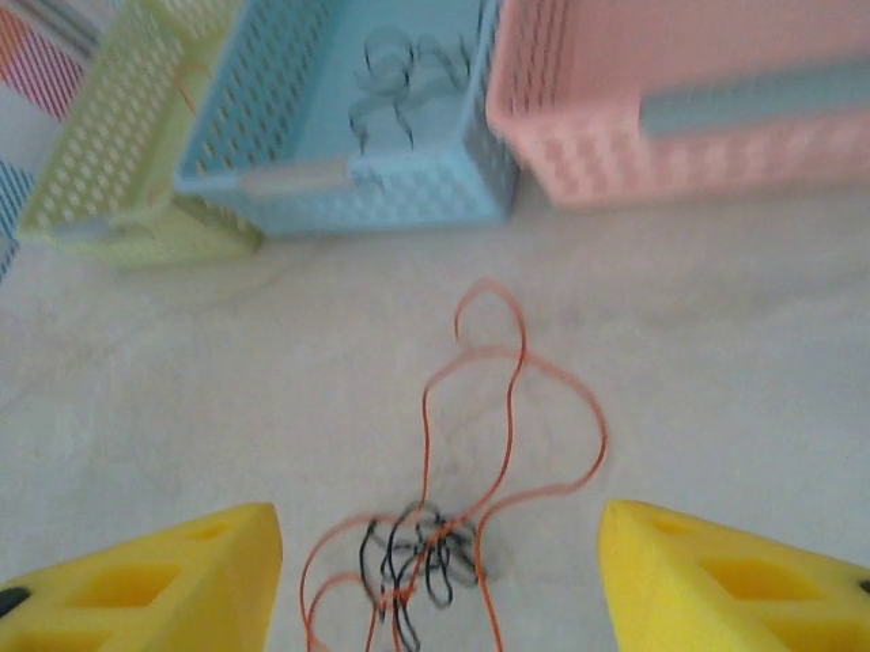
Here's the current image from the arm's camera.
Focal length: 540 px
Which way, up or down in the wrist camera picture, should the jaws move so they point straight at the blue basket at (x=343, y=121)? up
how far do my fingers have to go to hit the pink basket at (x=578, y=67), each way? right: 3.5 in / up: 2.8 in / forward: 11.5 in
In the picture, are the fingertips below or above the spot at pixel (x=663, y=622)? above
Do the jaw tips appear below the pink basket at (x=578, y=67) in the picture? yes
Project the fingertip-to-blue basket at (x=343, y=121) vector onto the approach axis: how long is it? 14.6 in
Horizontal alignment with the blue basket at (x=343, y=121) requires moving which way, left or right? left
